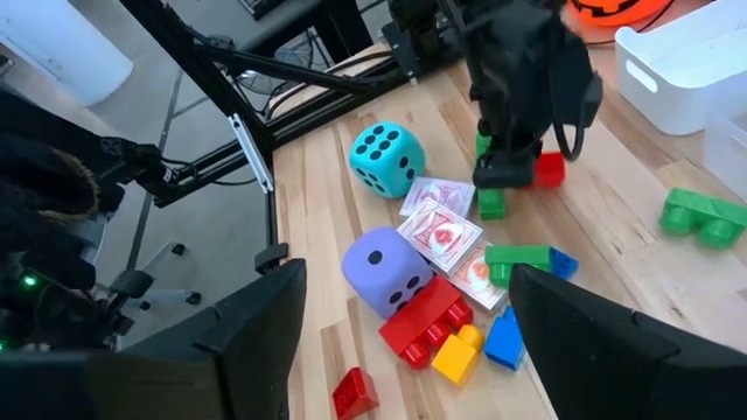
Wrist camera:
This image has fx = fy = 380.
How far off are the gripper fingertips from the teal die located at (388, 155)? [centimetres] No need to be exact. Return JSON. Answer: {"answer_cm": 41}
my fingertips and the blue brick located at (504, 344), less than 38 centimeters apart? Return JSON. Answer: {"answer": true}
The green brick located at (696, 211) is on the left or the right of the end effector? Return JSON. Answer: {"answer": "right"}
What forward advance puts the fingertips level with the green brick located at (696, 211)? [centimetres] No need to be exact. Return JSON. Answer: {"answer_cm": 25}
